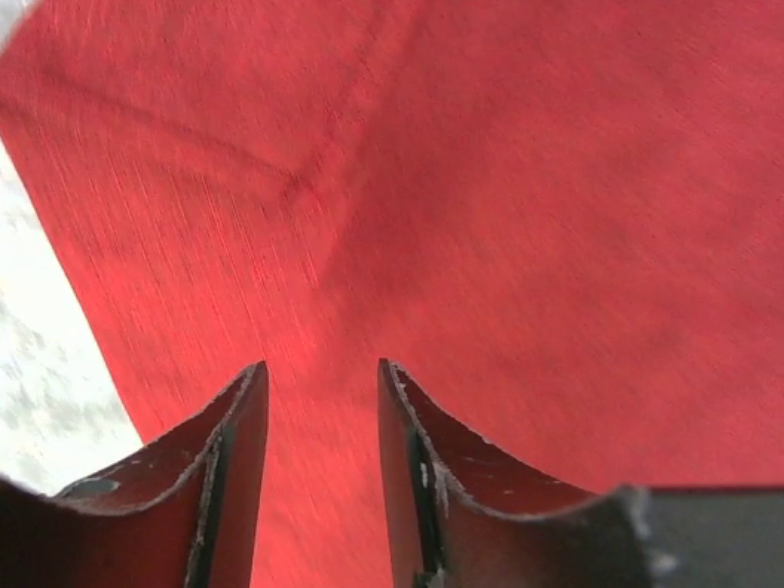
| the cloth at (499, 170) distance along gripper axis | 61 millimetres. |
